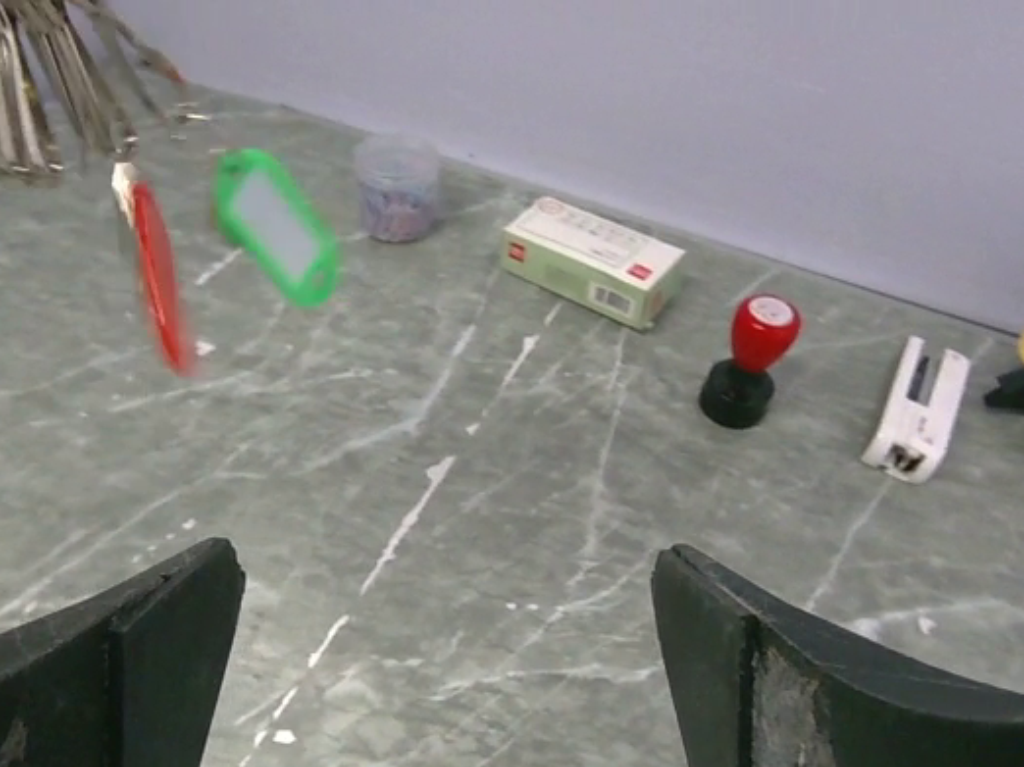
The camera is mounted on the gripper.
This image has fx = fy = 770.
- Is the green-and-white box at column 589, row 259 or the white stapler bigger in real life?
= green-and-white box
- Keeping the green-and-white box at column 589, row 259 where it is, which way must the white stapler be moved to reach it, right or left?
= left
- Picture-wise, does getting the green-and-white box at column 589, row 259 to the white stapler require moving it down or up?
= down
